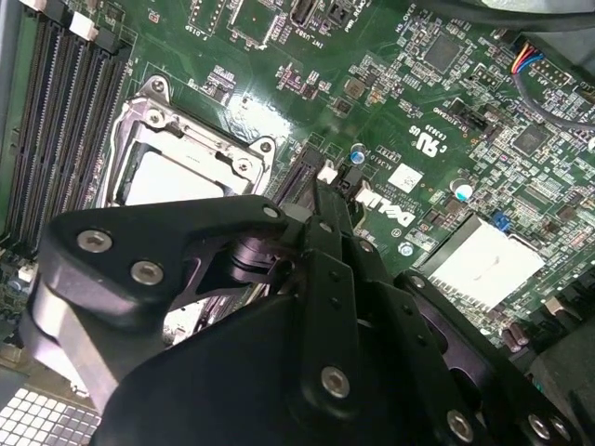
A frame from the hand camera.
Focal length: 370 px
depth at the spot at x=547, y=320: 8 inches
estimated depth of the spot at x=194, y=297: 4 inches
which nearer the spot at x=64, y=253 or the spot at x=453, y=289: the spot at x=64, y=253
